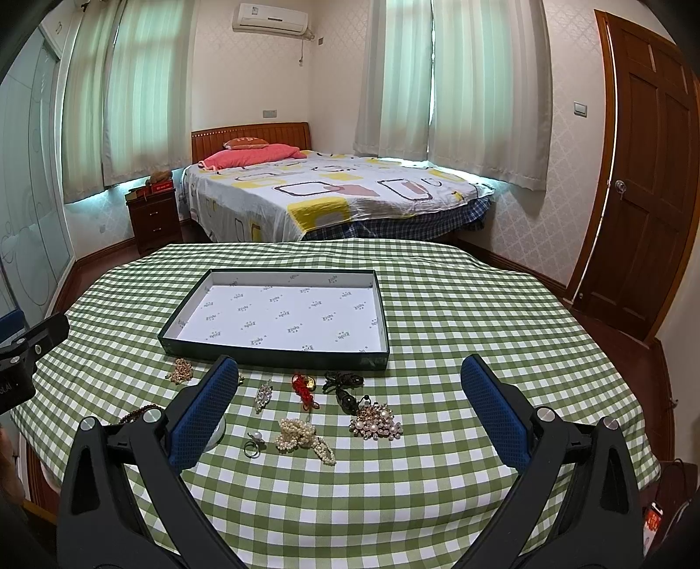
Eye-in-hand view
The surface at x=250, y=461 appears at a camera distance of 22 cm.
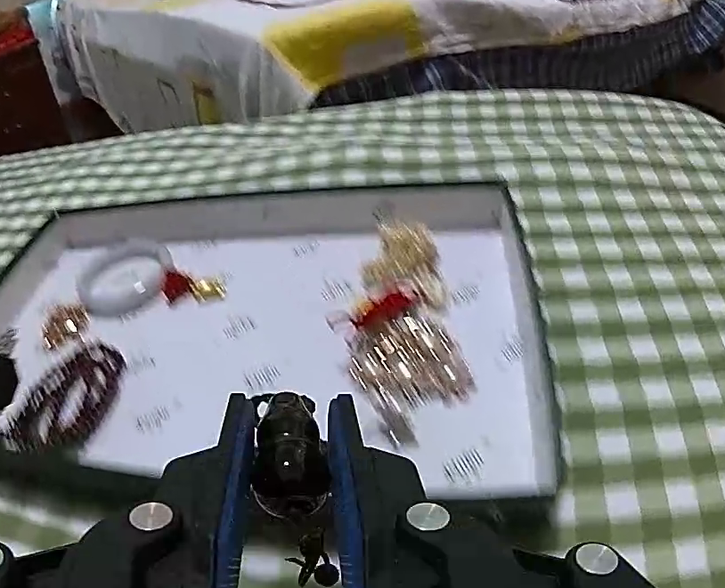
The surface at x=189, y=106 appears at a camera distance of 86 cm.
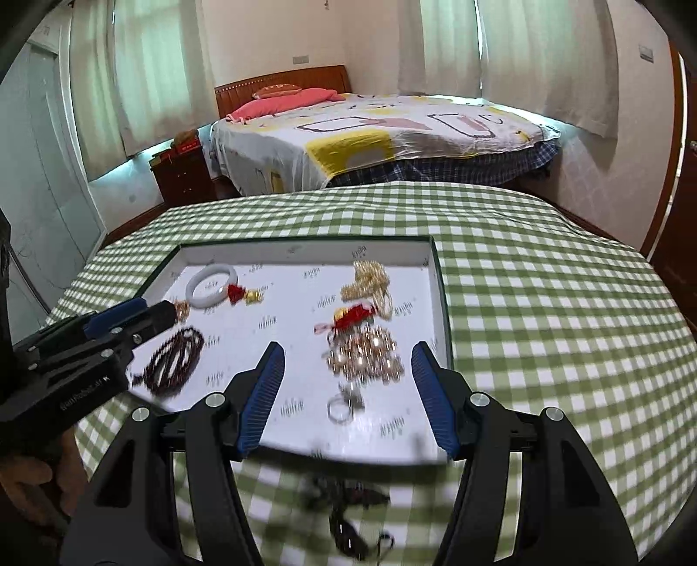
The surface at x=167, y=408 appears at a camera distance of 18 cm.
